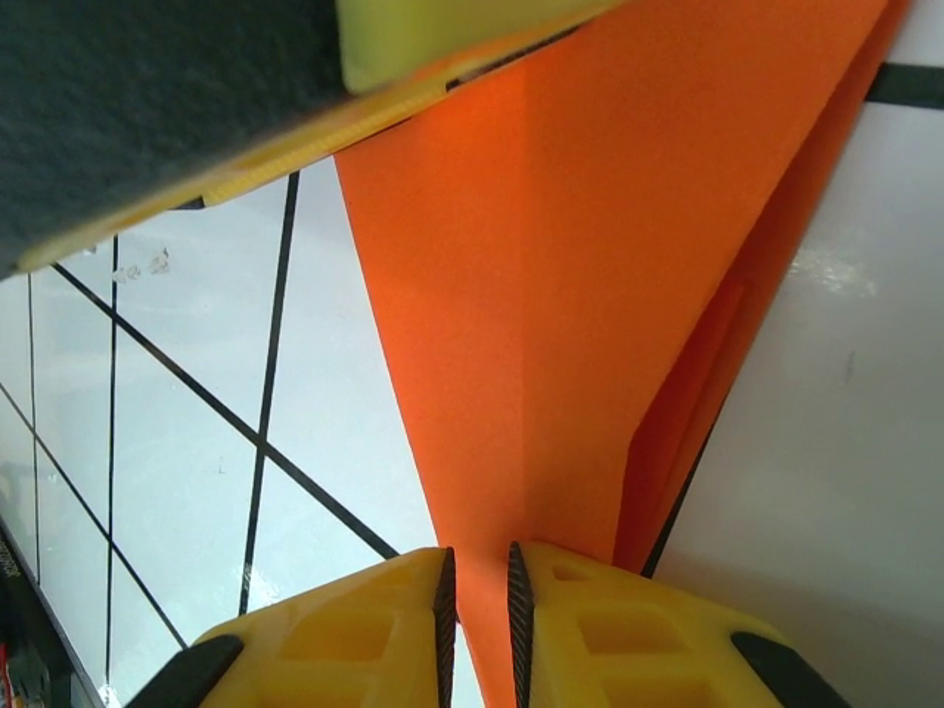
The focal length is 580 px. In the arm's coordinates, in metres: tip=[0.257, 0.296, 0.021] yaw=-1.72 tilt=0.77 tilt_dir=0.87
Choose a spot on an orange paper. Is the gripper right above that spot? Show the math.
Orange paper: at (578, 232)
Spot straight below the gripper: (515, 557)
Offset right in the image ≈ 0.014 m
Offset up in the image ≈ 0.054 m
Image right, in the arm's axes = (cos(yaw), sin(yaw)) = (cos(-1.72), sin(-1.72)) = (-0.149, -0.989)
Image up, in the arm's axes = (-sin(yaw), cos(yaw)) = (0.989, -0.149)
Move = offset right × image right + offset up × image up = 0.014 × (-0.149, -0.989) + 0.054 × (0.989, -0.149) = (0.051, -0.022) m
New position = tip + move = (0.257, 0.296) + (0.051, -0.022) = (0.308, 0.274) m
Length of the move = √(0.051² + (-0.022)²) = 0.056 m
Lined up (within 0.02 m)? 0.056 ≥ 0.02, so no
